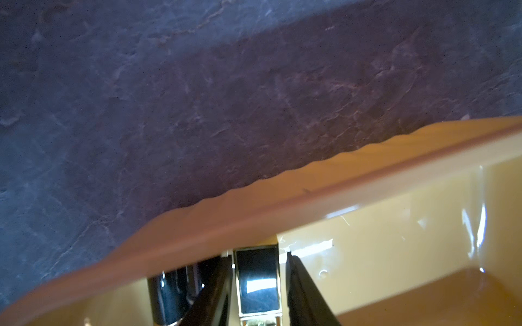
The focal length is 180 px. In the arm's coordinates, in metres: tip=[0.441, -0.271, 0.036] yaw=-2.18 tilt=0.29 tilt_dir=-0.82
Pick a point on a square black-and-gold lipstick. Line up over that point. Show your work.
Square black-and-gold lipstick: pixel (257, 279)
Going straight down, the gripper lands at: (259, 265)
Error right in the picture ≈ -0.001 m
Error up in the picture ≈ -0.004 m
Picture right, in the arm's axes = (cos(yaw), sin(yaw)) = (cos(-2.18), sin(-2.18)) = (-0.572, -0.820)
Picture up, in the arm's axes = (-sin(yaw), cos(yaw)) = (0.820, -0.572)
Move = error right × picture right + error up × picture up = -0.001 × (-0.572, -0.820) + (-0.004) × (0.820, -0.572) = (-0.003, 0.003) m
Goal = tip + move = (0.441, -0.271) + (-0.003, 0.003) = (0.438, -0.268) m
Distance to move = √((-0.003)² + 0.003²) = 0.004 m
Lined up before the move (within 0.02 m)? 0.004 < 0.02, so yes
